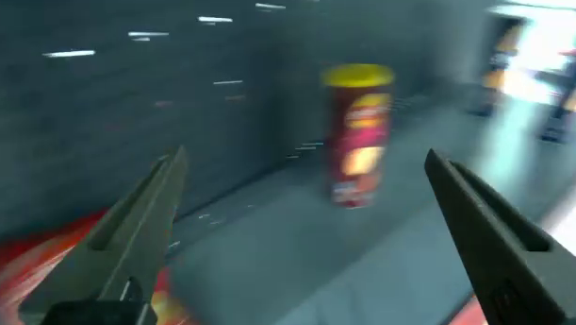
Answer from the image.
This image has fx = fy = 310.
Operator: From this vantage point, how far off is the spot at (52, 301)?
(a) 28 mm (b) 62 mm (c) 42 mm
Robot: (b)
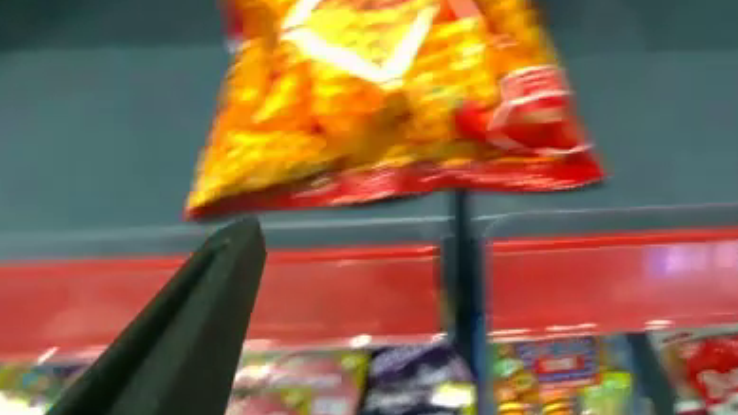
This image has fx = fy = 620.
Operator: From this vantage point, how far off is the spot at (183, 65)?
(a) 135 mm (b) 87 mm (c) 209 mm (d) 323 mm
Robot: (d)
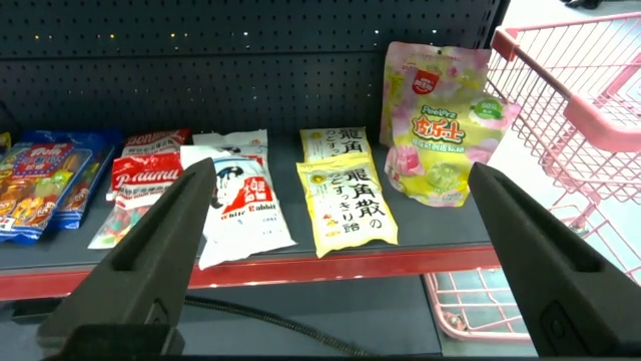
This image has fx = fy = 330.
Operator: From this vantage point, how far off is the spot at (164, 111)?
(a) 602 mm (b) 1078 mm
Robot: (a)
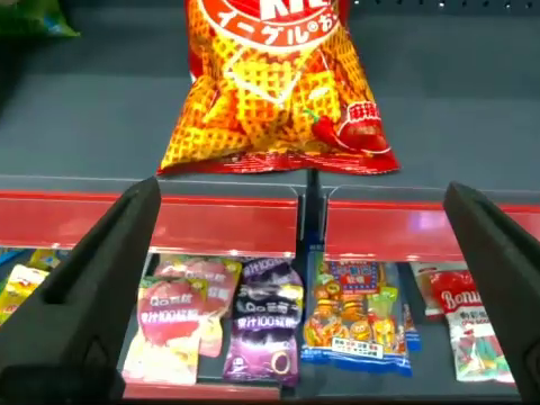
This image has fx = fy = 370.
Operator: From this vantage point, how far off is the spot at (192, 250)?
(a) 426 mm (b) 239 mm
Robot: (b)
